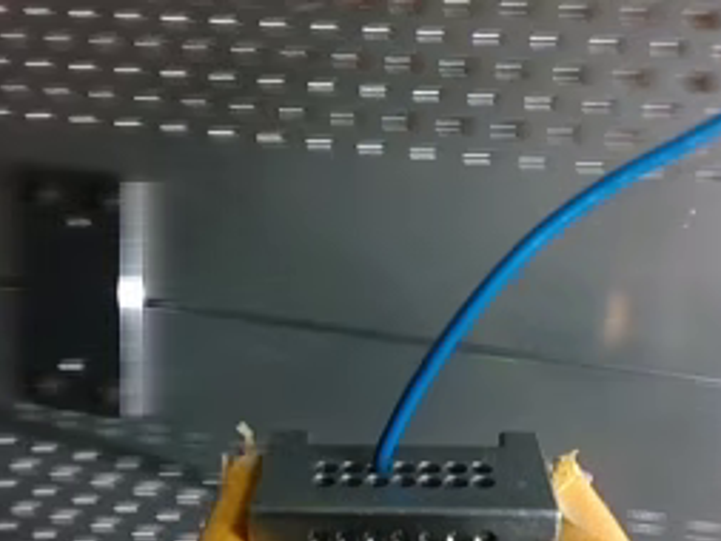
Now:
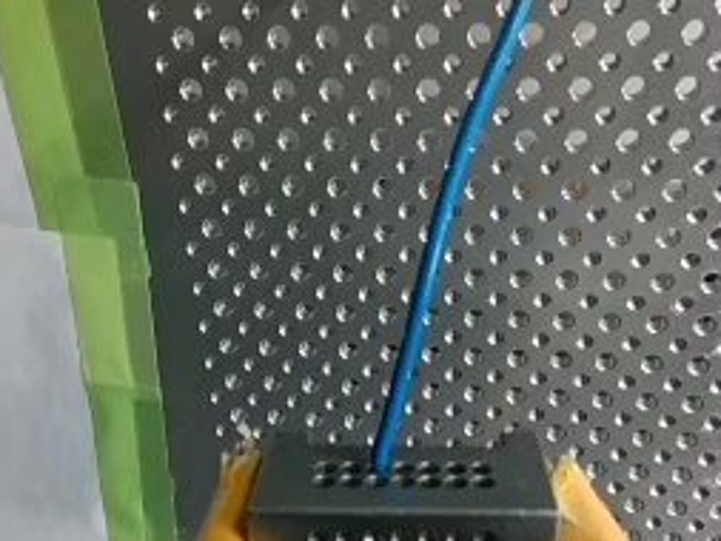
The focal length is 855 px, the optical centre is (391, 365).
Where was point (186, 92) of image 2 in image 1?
out of view
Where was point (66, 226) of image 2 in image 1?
out of view
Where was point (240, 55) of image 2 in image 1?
out of view
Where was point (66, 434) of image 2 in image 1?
out of view
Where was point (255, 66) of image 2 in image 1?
out of view
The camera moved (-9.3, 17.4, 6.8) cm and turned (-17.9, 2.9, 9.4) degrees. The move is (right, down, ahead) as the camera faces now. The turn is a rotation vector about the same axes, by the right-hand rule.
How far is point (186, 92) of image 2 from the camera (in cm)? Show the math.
Same point in image 1: out of view, so can't triangulate
Estimated depth ~ 36.2 cm
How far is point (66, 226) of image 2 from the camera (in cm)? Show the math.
Same point in image 1: out of view, so can't triangulate
Estimated depth ~ 40.0 cm
